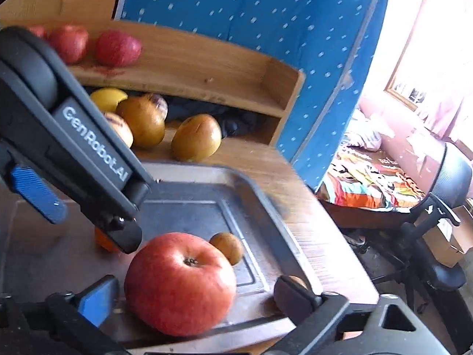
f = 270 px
**The red apple @ (180, 283) width? Roughly is fine.**
approximately 6 centimetres

**What's the actual width across the brown fruit @ (197, 138)? Roughly is fine.**
approximately 6 centimetres

**Depth reading at the brown fruit @ (197, 138)? Roughly is fine.**
approximately 31 centimetres

**What's the depth of the red apple @ (180, 283) in this frame? Roughly is fine.**
approximately 15 centimetres

**From where this photo was taken, how far away is the metal tray @ (0, 249)? Roughly is fine.**
approximately 17 centimetres

